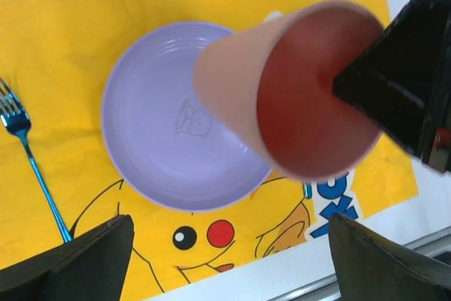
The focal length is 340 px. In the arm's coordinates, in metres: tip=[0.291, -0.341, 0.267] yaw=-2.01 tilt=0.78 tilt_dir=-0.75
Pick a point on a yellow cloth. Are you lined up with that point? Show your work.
Yellow cloth: at (49, 29)
Where the gripper would land if it went straight down: (169, 167)
Offset right in the image ~ -0.115 m
Offset up in the image ~ 0.141 m
Image right, in the arm's axes = (cos(yaw), sin(yaw)) = (cos(-2.01), sin(-2.01)) = (-0.425, -0.905)
Image up, in the arm's axes = (-sin(yaw), cos(yaw)) = (0.905, -0.425)
Move = offset right * image right + offset up * image up = -0.115 * (-0.425, -0.905) + 0.141 * (0.905, -0.425) = (0.176, 0.044) m
Goal = tip + move = (0.291, -0.341) + (0.176, 0.044) = (0.467, -0.297) m
Distance to move = sqrt(0.176**2 + 0.044**2) = 0.181 m
Lined up (within 0.02 m)? 0.181 >= 0.02, so no
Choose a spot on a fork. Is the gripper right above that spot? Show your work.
Fork: at (14, 115)
Where the gripper would land if it went straight down: (169, 167)
Offset right in the image ~ -0.153 m
Offset up in the image ~ 0.057 m
Image right, in the arm's axes = (cos(yaw), sin(yaw)) = (cos(-2.01), sin(-2.01)) = (-0.425, -0.905)
Image up, in the arm's axes = (-sin(yaw), cos(yaw)) = (0.905, -0.425)
Move = offset right * image right + offset up * image up = -0.153 * (-0.425, -0.905) + 0.057 * (0.905, -0.425) = (0.117, 0.114) m
Goal = tip + move = (0.291, -0.341) + (0.117, 0.114) = (0.408, -0.227) m
Distance to move = sqrt(0.117**2 + 0.114**2) = 0.163 m
Lined up (within 0.02 m)? 0.163 >= 0.02, so no
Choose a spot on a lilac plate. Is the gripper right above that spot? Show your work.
Lilac plate: at (179, 156)
Where the gripper would land if it went straight down: (169, 167)
Offset right in the image ~ 0.011 m
Offset up in the image ~ 0.012 m
Image right, in the arm's axes = (cos(yaw), sin(yaw)) = (cos(-2.01), sin(-2.01)) = (-0.425, -0.905)
Image up, in the arm's axes = (-sin(yaw), cos(yaw)) = (0.905, -0.425)
Move = offset right * image right + offset up * image up = 0.011 * (-0.425, -0.905) + 0.012 * (0.905, -0.425) = (0.006, -0.015) m
Goal = tip + move = (0.291, -0.341) + (0.006, -0.015) = (0.297, -0.356) m
Distance to move = sqrt(0.006**2 + (-0.015)**2) = 0.016 m
Lined up (within 0.02 m)? 0.016 < 0.02, so yes
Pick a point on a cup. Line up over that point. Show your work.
Cup: at (295, 46)
Where the gripper would land if it went straight down: (169, 167)
Offset right in the image ~ 0.060 m
Offset up in the image ~ 0.090 m
Image right, in the arm's axes = (cos(yaw), sin(yaw)) = (cos(-2.01), sin(-2.01)) = (-0.425, -0.905)
Image up, in the arm's axes = (-sin(yaw), cos(yaw)) = (0.905, -0.425)
Move = offset right * image right + offset up * image up = 0.060 * (-0.425, -0.905) + 0.090 * (0.905, -0.425) = (0.056, -0.093) m
Goal = tip + move = (0.291, -0.341) + (0.056, -0.093) = (0.347, -0.434) m
Distance to move = sqrt(0.056**2 + (-0.093)**2) = 0.109 m
Lined up before moving (within 0.02 m)? 0.109 >= 0.02, so no
